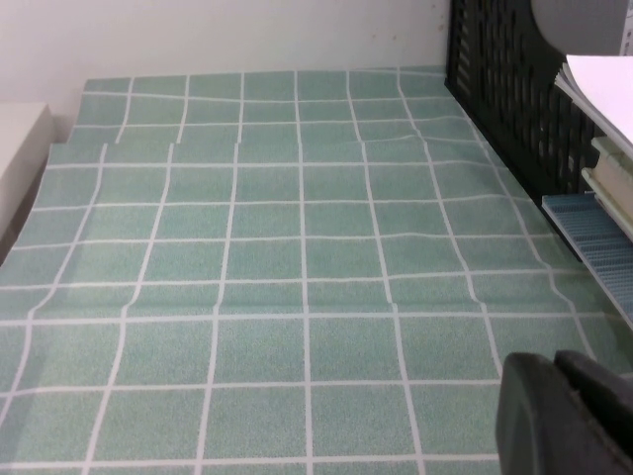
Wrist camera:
Operator: What's the distance from my viewpoint to the spot at (132, 425) in cm?
Robot: Around 28.0 centimeters
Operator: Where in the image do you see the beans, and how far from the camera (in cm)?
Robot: The camera can't see the beans from here.
